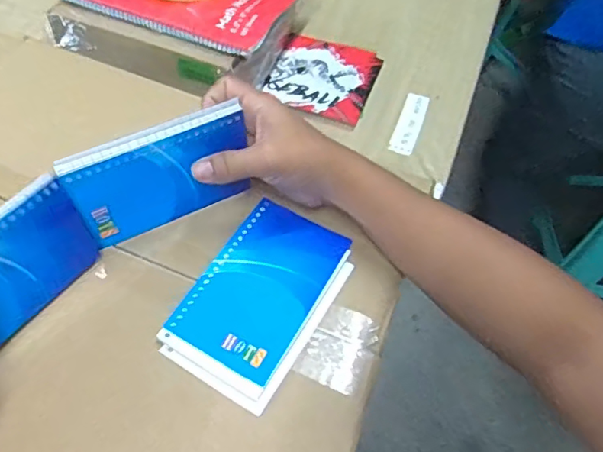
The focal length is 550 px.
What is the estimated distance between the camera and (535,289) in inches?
13.84

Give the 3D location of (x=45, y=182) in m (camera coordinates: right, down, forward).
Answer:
(-0.161, -0.027, 0.346)

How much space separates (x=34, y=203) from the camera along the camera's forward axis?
0.34 meters

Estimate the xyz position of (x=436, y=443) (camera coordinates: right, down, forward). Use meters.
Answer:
(0.320, 0.515, 1.296)

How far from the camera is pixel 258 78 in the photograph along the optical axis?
729 mm

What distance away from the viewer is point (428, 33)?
863 millimetres

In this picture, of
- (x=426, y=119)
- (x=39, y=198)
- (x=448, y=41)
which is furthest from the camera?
(x=448, y=41)

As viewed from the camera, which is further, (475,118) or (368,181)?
(475,118)

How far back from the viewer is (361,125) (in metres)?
0.74

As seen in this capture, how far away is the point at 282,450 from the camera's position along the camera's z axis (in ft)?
1.12

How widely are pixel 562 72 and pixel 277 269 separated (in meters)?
0.82

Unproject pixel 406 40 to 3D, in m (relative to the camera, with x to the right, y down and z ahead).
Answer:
(0.163, -0.287, 0.851)

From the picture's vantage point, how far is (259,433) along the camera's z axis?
0.35m

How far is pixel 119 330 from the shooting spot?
37.7 cm

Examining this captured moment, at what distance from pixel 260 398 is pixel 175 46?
0.48m

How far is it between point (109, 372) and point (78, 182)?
0.417ft

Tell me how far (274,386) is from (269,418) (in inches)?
0.78

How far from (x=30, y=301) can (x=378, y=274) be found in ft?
0.80

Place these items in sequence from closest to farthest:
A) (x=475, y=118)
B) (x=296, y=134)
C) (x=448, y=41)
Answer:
1. (x=296, y=134)
2. (x=448, y=41)
3. (x=475, y=118)

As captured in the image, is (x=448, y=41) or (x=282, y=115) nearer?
(x=282, y=115)

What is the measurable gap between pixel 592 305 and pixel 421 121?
455 mm

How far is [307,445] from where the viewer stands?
0.35 meters

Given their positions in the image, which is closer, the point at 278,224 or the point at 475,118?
the point at 278,224
